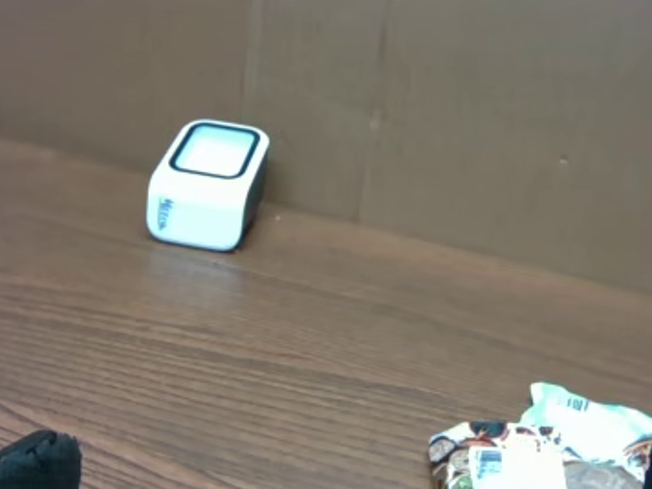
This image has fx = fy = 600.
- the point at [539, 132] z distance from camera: 55.4 cm
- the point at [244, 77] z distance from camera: 64.1 cm
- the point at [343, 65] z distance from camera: 59.8 cm
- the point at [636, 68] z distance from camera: 50.5 cm
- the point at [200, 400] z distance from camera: 37.2 cm
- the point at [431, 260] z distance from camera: 58.6 cm
